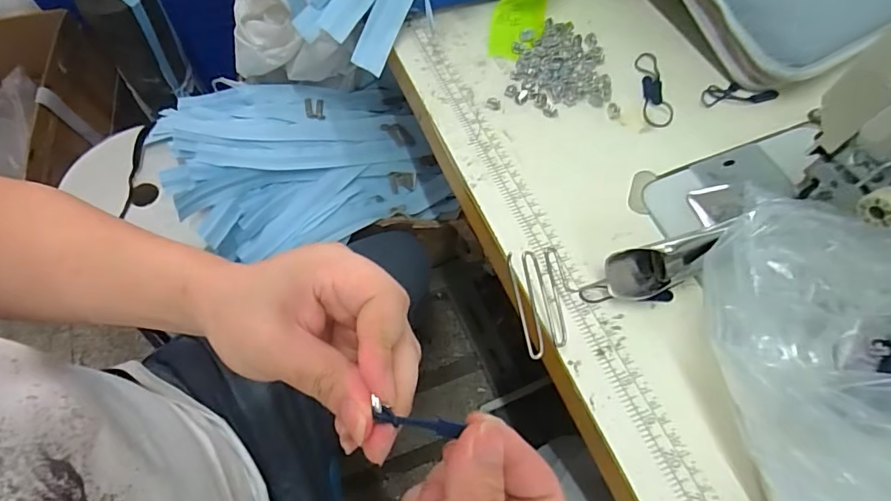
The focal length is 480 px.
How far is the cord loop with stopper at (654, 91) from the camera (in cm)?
43.8
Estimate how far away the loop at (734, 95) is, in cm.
43.2
